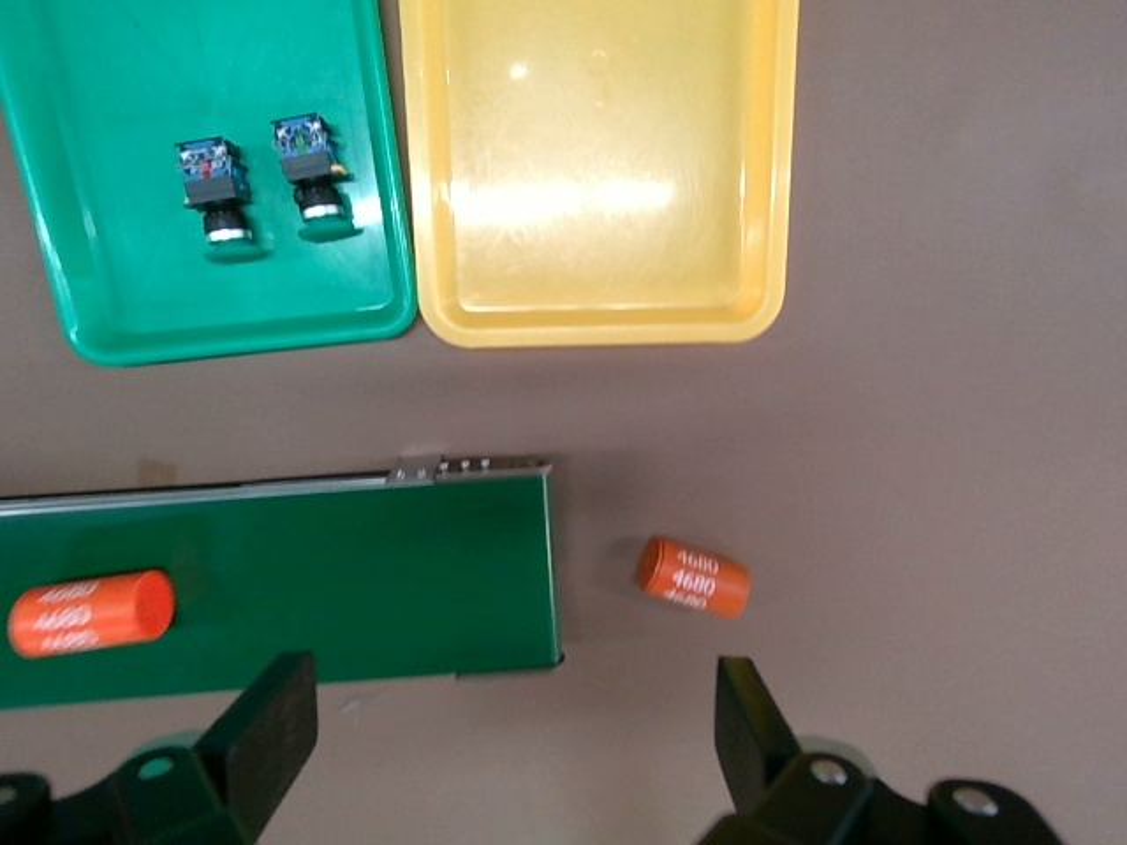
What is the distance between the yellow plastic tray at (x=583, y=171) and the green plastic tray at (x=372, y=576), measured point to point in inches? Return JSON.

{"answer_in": 13.0}

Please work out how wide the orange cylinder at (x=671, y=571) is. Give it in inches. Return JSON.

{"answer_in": 1.7}

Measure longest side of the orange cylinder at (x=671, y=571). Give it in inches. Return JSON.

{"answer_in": 3.4}

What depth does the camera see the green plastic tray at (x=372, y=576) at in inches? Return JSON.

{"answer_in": 19.2}

